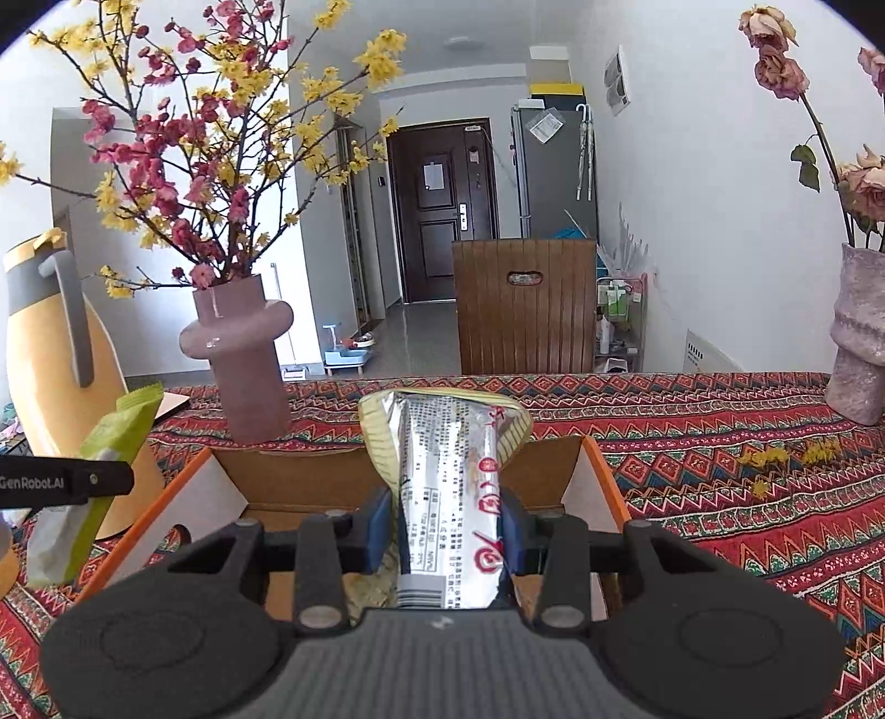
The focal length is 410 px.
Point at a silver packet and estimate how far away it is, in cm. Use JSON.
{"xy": [443, 438], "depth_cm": 12.7}
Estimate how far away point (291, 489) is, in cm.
33.7
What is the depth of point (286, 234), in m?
2.48
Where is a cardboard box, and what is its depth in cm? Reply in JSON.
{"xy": [560, 475], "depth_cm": 30.9}
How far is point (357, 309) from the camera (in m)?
3.48
